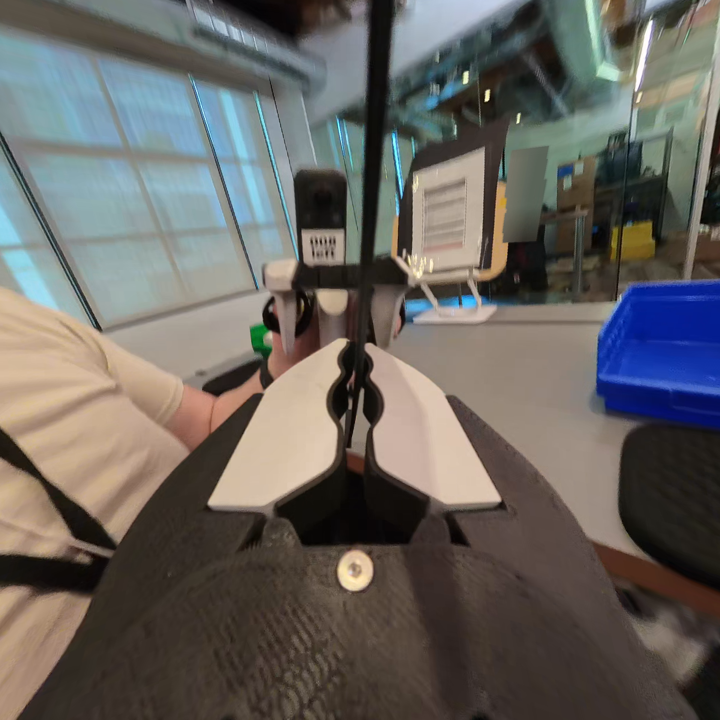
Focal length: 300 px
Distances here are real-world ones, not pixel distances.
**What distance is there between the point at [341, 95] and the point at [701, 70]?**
3.46 meters.

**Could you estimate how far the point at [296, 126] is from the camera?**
3.45 meters.

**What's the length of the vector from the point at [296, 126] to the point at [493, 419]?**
4.19 meters.

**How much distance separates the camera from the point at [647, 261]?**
4.19 meters.

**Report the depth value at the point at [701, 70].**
2.89 meters.

